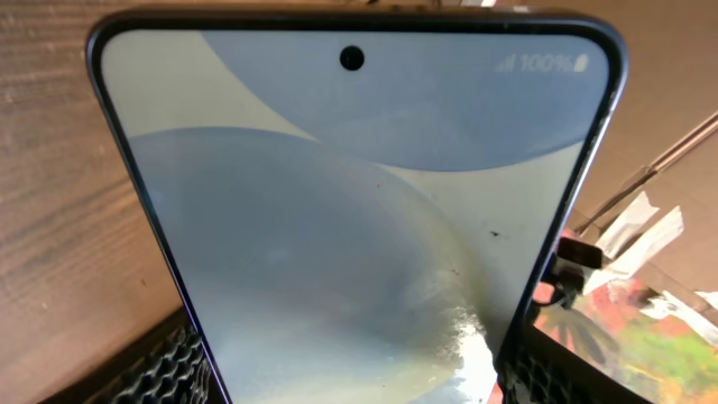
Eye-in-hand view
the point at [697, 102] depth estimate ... 0.698 m
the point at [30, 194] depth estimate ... 0.139 m
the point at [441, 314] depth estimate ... 0.081 m
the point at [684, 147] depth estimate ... 0.738 m
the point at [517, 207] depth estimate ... 0.065 m
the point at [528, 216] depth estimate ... 0.066 m
